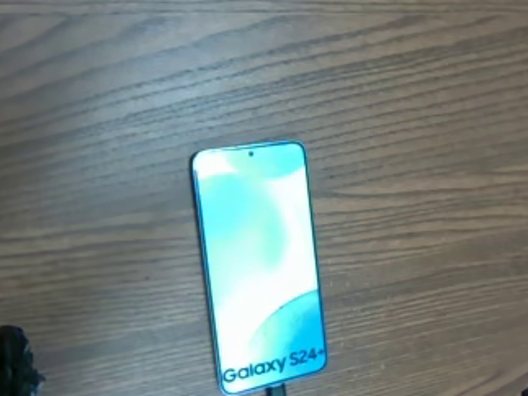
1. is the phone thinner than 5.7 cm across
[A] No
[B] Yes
[A] No
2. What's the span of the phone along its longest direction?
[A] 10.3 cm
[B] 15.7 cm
[B] 15.7 cm
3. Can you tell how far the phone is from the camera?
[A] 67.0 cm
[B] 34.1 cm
[B] 34.1 cm
